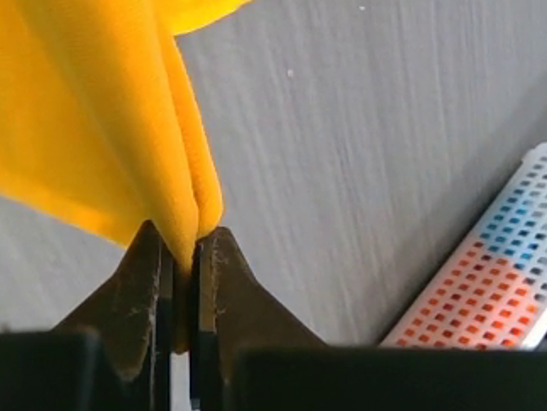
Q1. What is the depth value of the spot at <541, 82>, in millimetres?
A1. Its depth is about 581 millimetres.

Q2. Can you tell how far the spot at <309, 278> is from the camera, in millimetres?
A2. Around 437 millimetres.

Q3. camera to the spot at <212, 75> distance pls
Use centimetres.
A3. Estimated at 31.8 centimetres.

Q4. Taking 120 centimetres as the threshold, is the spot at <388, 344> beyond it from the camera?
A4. No.

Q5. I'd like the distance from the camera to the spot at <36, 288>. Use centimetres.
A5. I'd estimate 28.9 centimetres.

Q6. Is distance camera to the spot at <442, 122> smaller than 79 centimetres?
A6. Yes.

